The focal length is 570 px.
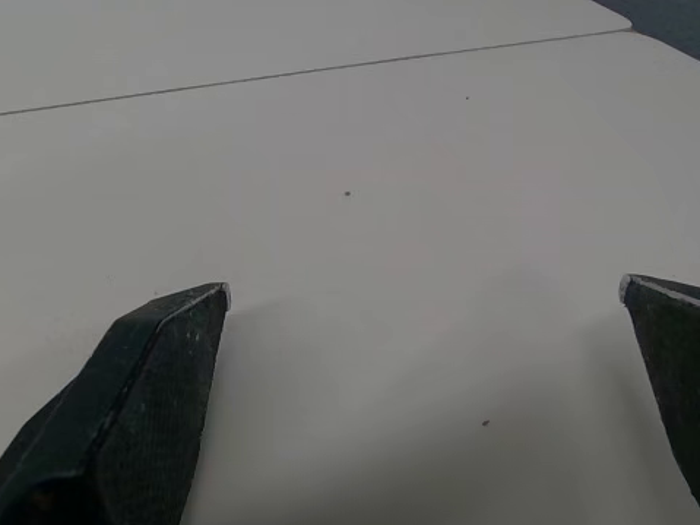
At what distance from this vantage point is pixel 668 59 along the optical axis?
25.2cm

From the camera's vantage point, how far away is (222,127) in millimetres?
173

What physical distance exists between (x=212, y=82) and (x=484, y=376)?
13.7cm

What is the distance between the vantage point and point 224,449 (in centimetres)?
9.8

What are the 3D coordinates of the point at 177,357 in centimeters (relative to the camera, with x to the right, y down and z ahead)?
(-2.4, 1.3, 8.0)

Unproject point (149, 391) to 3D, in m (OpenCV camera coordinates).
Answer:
(-0.024, 0.016, 0.071)

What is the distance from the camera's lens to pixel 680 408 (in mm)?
81

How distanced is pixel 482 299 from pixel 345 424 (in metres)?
0.044

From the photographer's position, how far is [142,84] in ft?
0.617

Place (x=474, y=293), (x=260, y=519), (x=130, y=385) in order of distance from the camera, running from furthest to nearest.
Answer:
(x=474, y=293) > (x=260, y=519) > (x=130, y=385)

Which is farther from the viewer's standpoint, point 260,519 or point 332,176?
point 332,176

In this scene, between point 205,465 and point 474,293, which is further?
point 474,293

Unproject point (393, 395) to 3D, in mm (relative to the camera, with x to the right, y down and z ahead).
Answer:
(8, 25, 108)

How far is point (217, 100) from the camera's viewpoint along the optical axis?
18.5cm

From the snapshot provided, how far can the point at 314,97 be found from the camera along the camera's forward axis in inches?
7.52

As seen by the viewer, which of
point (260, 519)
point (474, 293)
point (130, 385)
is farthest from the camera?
point (474, 293)

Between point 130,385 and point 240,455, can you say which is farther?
point 240,455

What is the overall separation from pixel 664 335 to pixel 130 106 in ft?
0.527

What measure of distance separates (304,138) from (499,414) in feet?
0.335

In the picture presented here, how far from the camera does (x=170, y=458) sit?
76mm

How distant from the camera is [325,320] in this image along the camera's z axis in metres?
0.119
